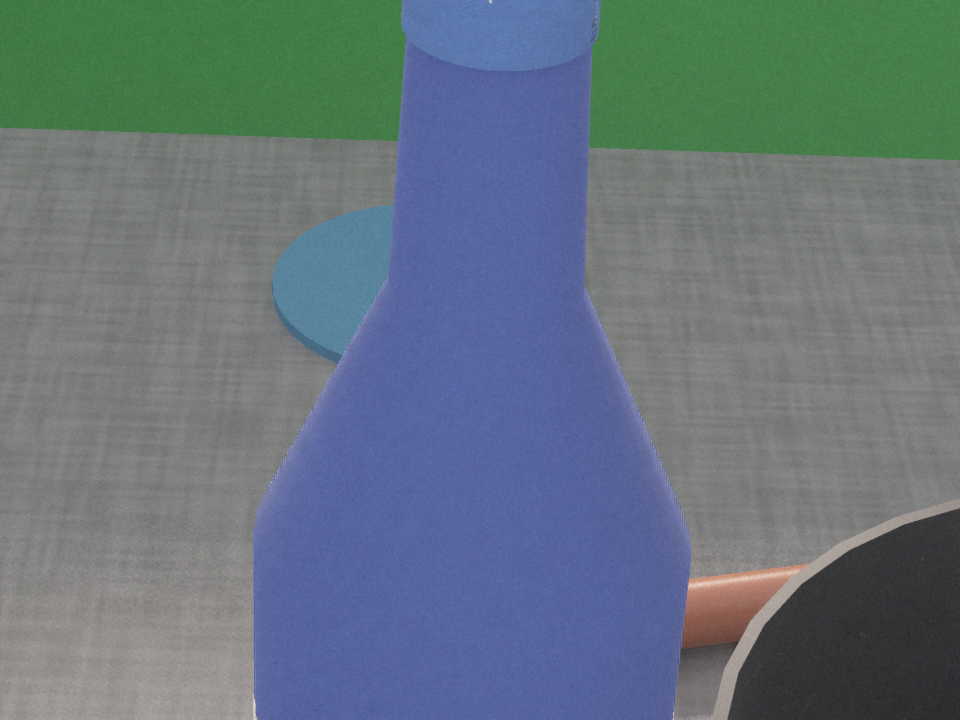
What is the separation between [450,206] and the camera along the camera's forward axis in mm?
391

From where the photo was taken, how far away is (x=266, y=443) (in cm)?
77.8

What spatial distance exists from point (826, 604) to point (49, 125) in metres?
0.726

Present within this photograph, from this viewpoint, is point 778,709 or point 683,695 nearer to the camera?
point 778,709

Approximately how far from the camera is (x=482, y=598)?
0.410 m

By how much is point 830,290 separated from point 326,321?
0.173 m

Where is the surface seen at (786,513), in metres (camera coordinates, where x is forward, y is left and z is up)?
(0.760, -0.091, -0.046)

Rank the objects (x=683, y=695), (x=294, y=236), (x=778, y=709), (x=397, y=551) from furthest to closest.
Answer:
(x=294, y=236) > (x=683, y=695) > (x=778, y=709) > (x=397, y=551)

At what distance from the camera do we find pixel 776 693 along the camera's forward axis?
1.834 ft

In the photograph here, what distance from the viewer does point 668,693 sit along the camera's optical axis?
0.445 metres

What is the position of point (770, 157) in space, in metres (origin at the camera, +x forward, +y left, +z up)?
(0.939, -0.107, 0.074)

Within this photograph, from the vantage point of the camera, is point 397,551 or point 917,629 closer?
point 397,551

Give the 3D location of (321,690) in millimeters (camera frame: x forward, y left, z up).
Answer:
(426, 26, -55)

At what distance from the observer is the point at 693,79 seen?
47.27 inches

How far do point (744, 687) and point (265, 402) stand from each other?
11.59 inches

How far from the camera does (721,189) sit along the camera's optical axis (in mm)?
918

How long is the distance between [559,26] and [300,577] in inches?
4.16

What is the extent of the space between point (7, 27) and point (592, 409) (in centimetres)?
82.1

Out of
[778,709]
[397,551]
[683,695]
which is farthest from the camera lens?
[683,695]

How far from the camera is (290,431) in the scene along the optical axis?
30.86 inches

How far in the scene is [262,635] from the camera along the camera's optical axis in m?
0.439

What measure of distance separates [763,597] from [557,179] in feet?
1.083

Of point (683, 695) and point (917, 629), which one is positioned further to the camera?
point (683, 695)
